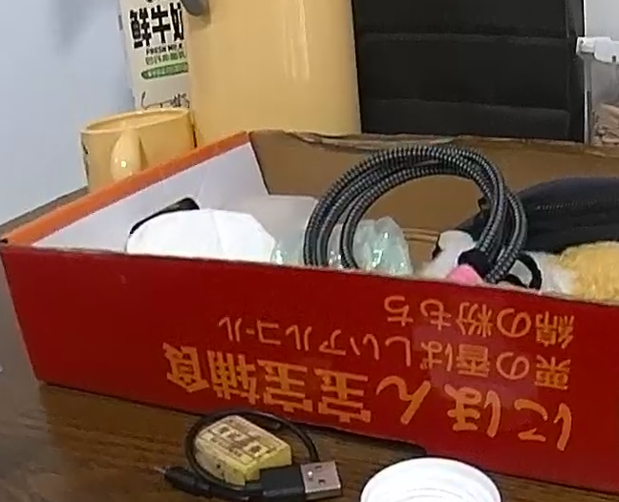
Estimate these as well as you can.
Input: Please give distance of the spot at (335, 55) from the red box seen at (416, 362). Tell me briefly.
Output: Estimated: 386 mm.
Input: Please give distance of the spot at (588, 237) from the spot at (318, 77). Tell me briefly.
Output: Estimated: 325 mm.
Input: Please give distance of the spot at (297, 203) from the spot at (94, 438). Tell me briefly.
Output: Estimated: 188 mm.
Input: Please give distance of the spot at (301, 109) from the spot at (603, 32). Tell me briefly.
Output: Estimated: 320 mm.
Input: Estimate depth: the spot at (318, 77). Answer in a sentence.
Output: It's roughly 552 mm from the lens.
Input: Give the depth of the spot at (94, 438) relative to the camera. Tell me briefly.
Output: Maybe 272 mm.
